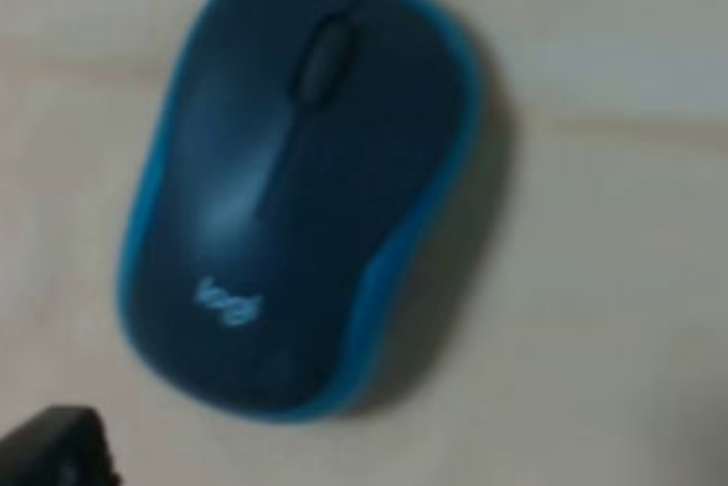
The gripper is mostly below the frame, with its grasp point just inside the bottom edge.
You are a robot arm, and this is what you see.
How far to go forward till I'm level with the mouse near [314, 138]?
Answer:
Around 110 millimeters
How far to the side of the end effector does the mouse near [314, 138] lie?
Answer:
Left by 37 millimeters
